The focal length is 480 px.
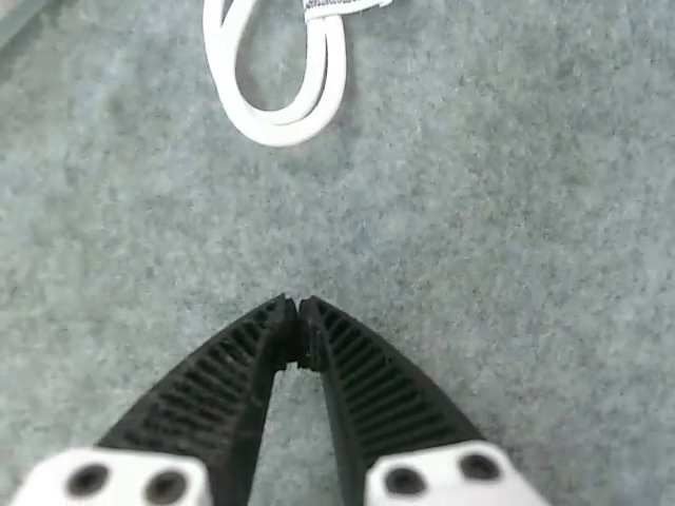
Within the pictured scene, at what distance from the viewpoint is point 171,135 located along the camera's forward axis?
134 mm

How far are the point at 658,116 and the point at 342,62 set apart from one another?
9.7 centimetres

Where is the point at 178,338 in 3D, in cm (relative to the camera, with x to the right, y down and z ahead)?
(-4.2, 2.5, 13.1)

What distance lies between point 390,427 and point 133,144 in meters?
0.10

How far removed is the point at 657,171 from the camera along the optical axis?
0.14 m

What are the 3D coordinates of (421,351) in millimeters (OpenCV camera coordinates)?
(25, 29, 136)

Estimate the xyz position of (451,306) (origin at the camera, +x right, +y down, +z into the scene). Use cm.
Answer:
(3.4, 1.7, 13.7)

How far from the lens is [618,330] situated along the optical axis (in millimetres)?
140

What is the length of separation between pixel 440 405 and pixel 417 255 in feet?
0.17

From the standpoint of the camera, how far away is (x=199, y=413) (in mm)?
91

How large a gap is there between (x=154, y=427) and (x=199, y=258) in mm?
55

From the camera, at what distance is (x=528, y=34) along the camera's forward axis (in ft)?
0.47

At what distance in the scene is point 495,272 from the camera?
0.456 ft

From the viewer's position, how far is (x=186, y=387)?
0.320 feet

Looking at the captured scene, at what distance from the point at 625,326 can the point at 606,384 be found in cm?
1.8

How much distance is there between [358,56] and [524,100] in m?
0.05

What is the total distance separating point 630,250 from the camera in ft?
0.47

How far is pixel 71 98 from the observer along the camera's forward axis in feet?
0.43
